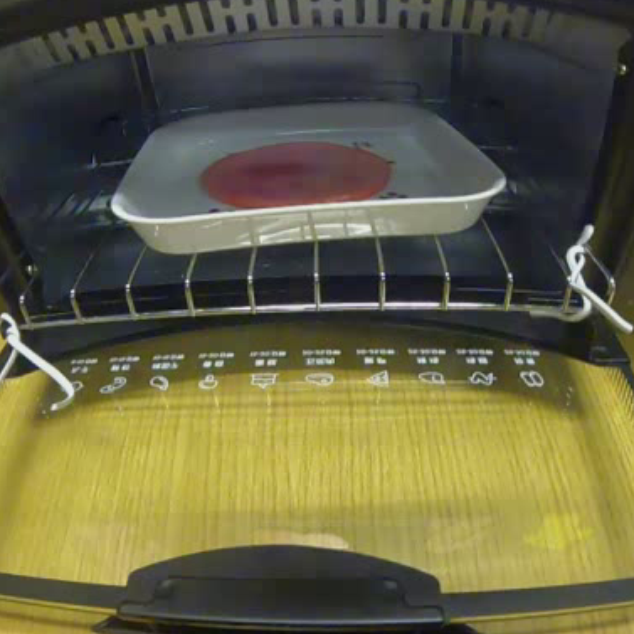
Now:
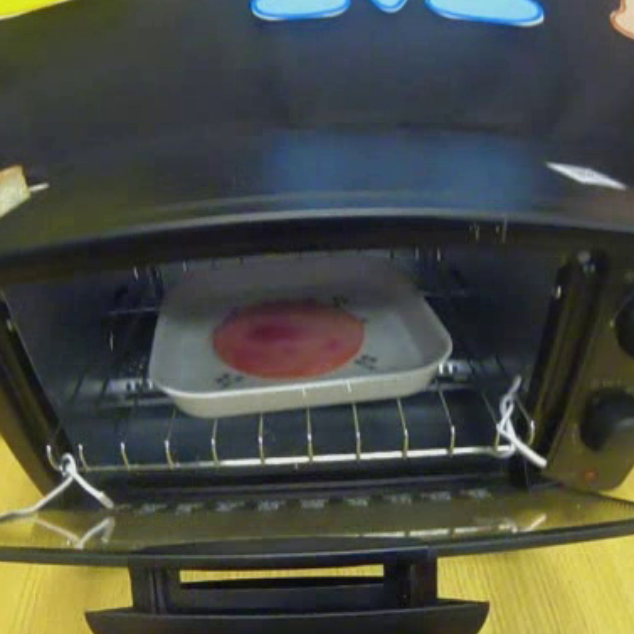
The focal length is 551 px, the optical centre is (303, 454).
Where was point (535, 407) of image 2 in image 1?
[598, 225]
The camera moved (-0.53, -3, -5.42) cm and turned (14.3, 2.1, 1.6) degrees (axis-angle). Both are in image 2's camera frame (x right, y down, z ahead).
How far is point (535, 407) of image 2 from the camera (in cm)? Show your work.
Same point in image 1: (598, 225)
Lens distortion: too large to triangulate
Depth ~ 23.0 cm
